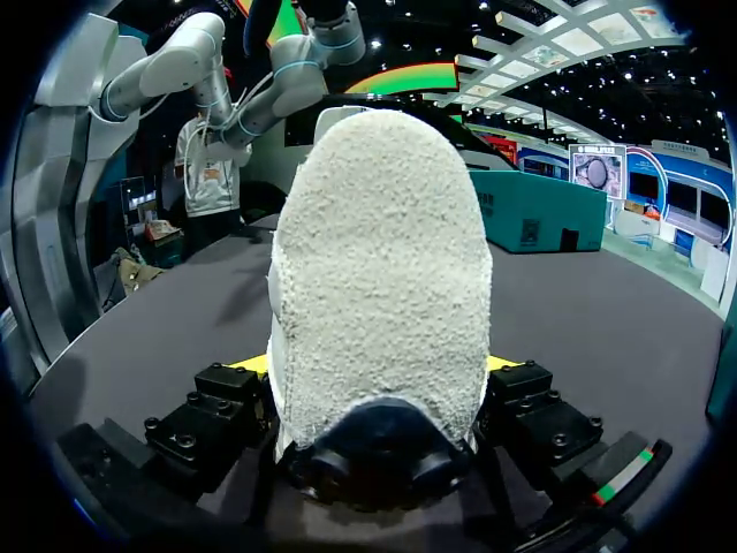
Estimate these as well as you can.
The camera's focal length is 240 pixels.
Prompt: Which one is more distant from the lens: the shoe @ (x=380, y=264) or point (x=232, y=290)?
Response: point (x=232, y=290)

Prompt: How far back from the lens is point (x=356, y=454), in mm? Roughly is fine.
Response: about 47 mm

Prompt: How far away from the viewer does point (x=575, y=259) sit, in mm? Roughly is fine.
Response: about 334 mm

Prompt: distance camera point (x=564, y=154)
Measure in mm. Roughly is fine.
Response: about 4996 mm

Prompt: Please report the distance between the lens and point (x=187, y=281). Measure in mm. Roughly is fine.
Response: about 290 mm

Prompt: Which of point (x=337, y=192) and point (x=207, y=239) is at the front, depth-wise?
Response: point (x=337, y=192)

